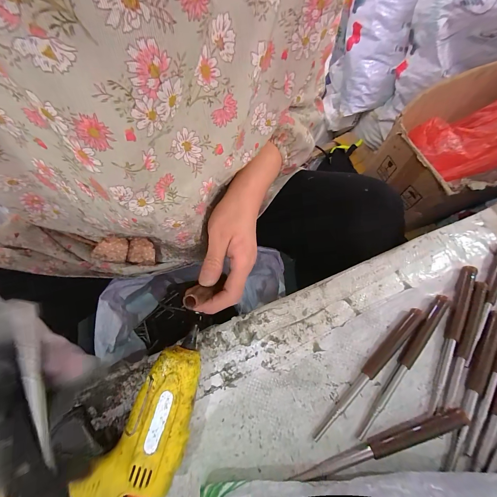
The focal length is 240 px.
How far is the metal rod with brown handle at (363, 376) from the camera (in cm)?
25.4
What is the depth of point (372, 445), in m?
0.220
